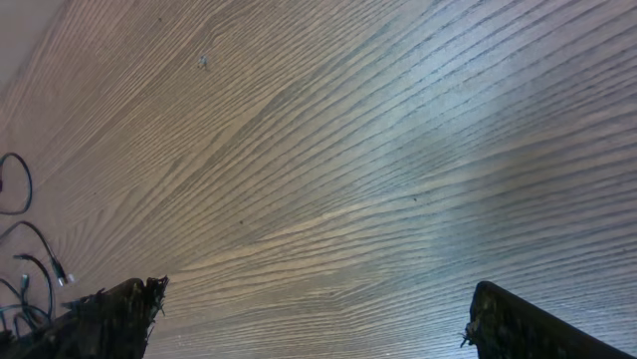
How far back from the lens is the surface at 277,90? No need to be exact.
roughly 30 cm

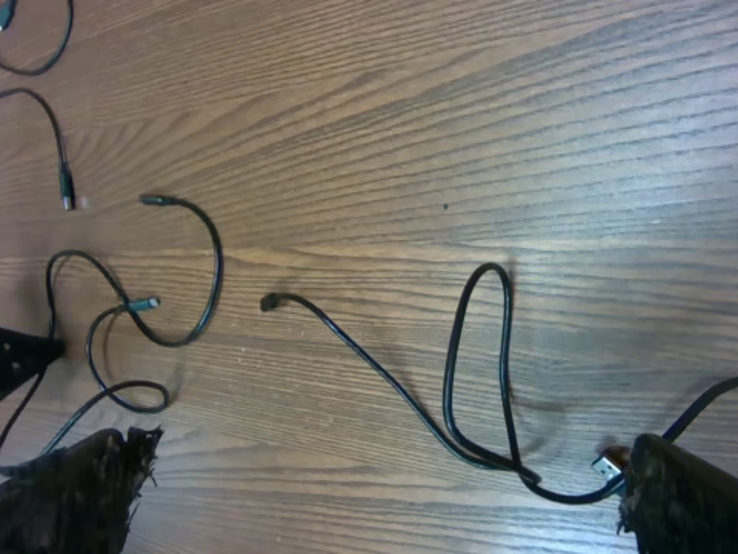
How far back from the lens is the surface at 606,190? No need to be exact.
roughly 28 cm

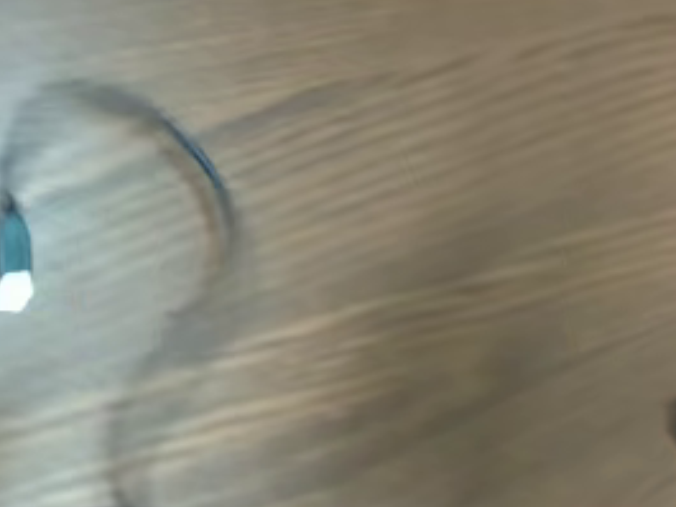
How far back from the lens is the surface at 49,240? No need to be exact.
roughly 38 cm

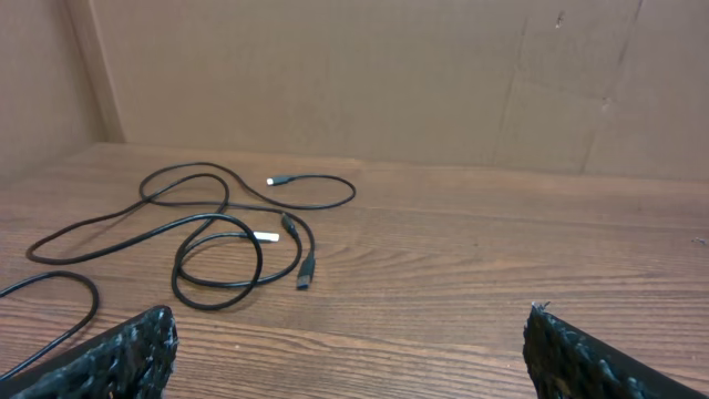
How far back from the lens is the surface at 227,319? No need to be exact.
roughly 31 cm

